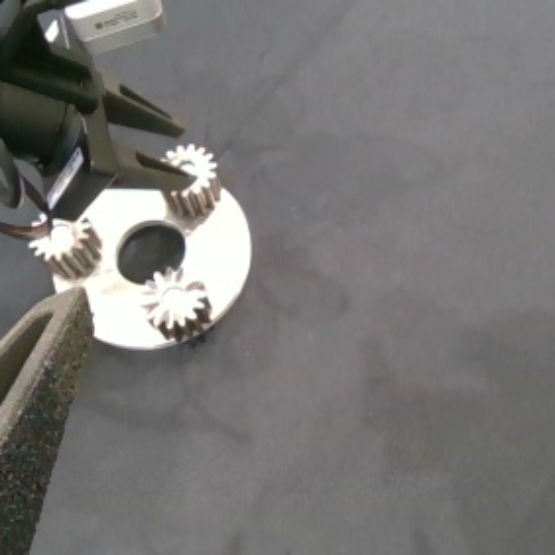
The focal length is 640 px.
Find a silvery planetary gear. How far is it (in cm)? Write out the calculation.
Location: (69, 248)
Endpoints: (51, 266), (93, 230)
Apparent size = sqrt((93 - 51)^2 + (266 - 230)^2) = 55 px
Actual size: about 3.6 cm
Distance = focal length * actual size / apparent size = 640 * 3.6 / 55 = 41.9 cm
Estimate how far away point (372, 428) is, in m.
0.388
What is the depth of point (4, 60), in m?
0.295
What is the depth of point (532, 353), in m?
0.396
